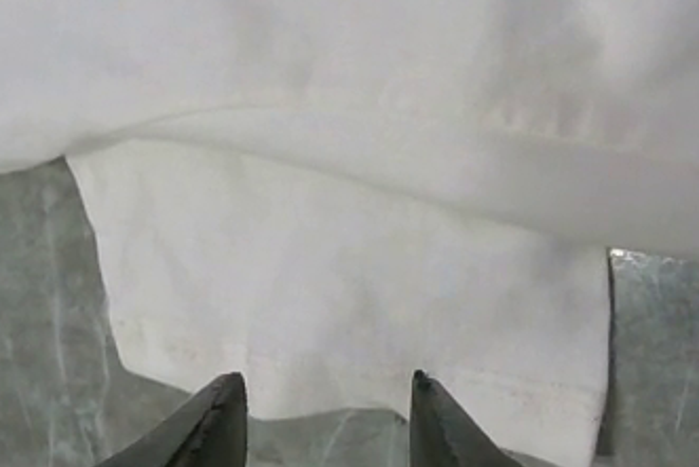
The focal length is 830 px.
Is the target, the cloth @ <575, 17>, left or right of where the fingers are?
right
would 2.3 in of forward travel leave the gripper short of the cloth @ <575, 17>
yes
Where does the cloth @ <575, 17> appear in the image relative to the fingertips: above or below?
above
